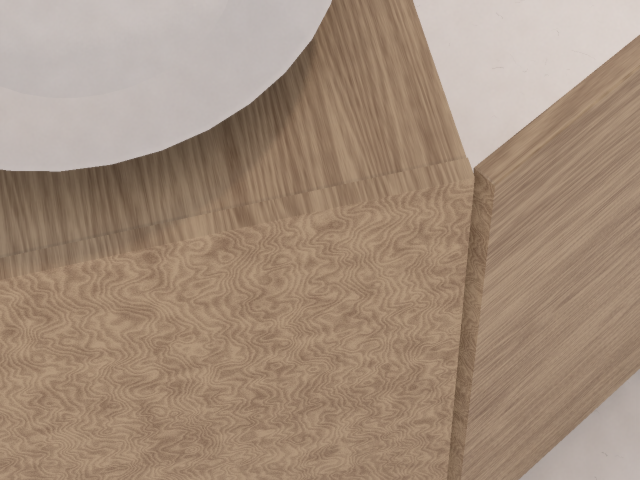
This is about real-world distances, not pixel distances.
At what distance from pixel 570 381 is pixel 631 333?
0.072m

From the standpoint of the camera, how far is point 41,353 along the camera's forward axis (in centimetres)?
67.3

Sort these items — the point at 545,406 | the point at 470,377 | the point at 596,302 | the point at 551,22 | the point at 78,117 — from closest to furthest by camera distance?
the point at 78,117 < the point at 470,377 < the point at 596,302 < the point at 545,406 < the point at 551,22

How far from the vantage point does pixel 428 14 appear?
1.341 metres

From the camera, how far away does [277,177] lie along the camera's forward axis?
24.78 inches

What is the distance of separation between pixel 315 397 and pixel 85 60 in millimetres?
249

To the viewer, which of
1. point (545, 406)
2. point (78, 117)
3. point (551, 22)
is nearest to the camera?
point (78, 117)

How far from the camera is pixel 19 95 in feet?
2.152

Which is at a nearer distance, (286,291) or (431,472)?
(286,291)

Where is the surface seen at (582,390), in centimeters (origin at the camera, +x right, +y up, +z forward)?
(20.2, -11.6, 103.2)

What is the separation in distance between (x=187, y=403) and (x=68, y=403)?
7.0 centimetres

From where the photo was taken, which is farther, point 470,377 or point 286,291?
point 470,377

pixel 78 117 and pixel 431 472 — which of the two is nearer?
pixel 78 117

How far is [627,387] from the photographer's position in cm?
112.5

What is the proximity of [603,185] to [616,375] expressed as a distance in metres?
0.384

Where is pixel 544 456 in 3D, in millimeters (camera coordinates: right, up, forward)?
(184, -177, 1097)

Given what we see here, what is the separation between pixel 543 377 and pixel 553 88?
443 mm

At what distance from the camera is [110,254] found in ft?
2.007

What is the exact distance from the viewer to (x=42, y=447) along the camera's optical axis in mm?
766

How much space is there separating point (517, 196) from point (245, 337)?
0.163 metres

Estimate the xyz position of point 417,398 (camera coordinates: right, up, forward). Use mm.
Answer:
(60, -98, 826)

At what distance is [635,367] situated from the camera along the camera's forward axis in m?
1.114

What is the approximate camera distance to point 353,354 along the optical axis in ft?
2.473
